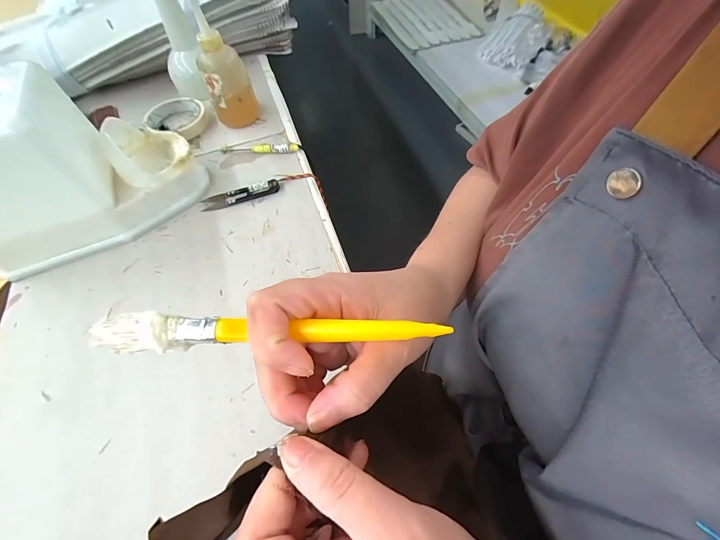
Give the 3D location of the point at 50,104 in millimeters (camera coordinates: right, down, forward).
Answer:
(-319, -170, 350)

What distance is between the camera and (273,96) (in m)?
0.562

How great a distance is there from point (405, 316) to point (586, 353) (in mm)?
97

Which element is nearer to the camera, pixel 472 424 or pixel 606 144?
pixel 606 144

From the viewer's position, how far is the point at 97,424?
310 millimetres

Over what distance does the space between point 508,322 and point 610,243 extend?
0.228 feet

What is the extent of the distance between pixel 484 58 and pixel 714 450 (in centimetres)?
199.2

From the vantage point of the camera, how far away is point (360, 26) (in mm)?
2210

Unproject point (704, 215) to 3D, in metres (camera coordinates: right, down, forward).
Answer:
(0.135, -0.021, 0.134)

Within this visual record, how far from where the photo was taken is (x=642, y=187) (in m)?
0.158

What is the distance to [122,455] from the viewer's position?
29.9 centimetres

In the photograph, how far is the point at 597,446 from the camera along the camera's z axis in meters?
0.140

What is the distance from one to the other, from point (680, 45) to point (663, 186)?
0.066m

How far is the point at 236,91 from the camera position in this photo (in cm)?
48.5

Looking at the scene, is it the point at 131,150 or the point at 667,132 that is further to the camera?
the point at 131,150

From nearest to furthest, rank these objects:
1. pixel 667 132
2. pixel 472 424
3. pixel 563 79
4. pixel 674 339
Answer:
pixel 674 339, pixel 667 132, pixel 563 79, pixel 472 424

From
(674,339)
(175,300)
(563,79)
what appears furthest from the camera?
(175,300)

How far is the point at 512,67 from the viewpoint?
1605 millimetres

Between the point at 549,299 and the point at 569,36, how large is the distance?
197.6 cm

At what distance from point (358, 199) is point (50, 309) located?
182.1 cm

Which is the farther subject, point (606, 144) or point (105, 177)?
point (105, 177)

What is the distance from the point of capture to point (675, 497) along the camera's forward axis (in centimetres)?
12.2

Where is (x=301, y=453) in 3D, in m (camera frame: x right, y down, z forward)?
(-0.024, 0.077, 0.142)
